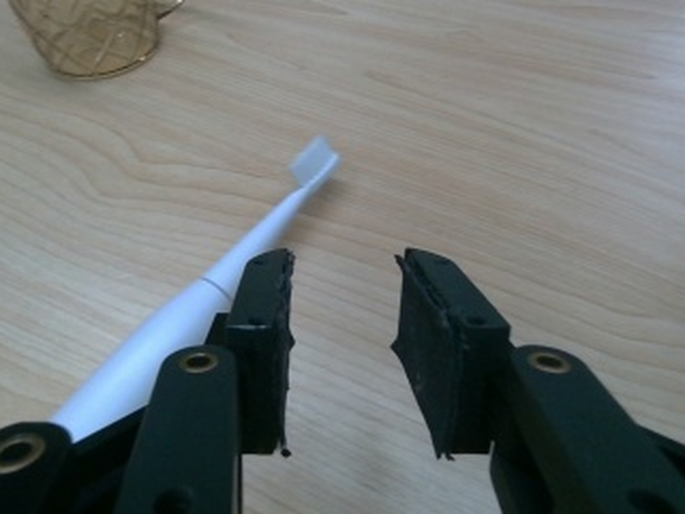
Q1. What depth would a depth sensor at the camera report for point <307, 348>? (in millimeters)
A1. 165

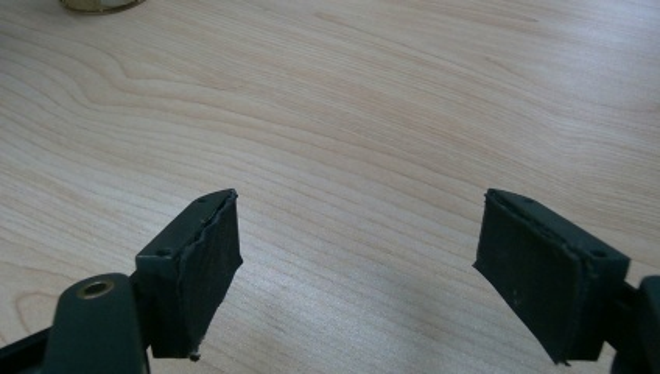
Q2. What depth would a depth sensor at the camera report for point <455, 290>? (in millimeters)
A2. 131

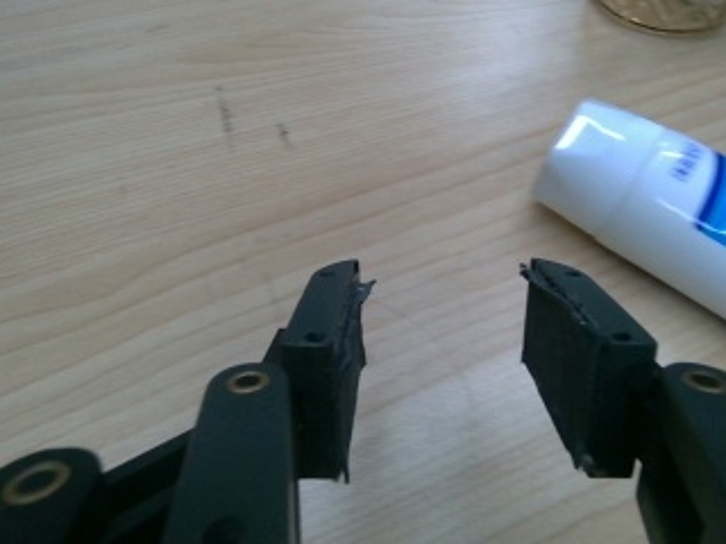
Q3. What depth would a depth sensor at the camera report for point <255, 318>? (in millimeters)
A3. 158

